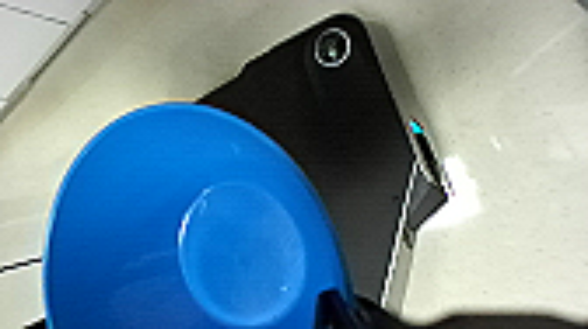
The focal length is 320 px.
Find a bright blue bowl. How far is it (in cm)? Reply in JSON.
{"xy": [194, 243], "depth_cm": 19.7}
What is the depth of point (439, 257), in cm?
67.6
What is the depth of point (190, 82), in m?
0.93
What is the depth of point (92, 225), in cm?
17.5
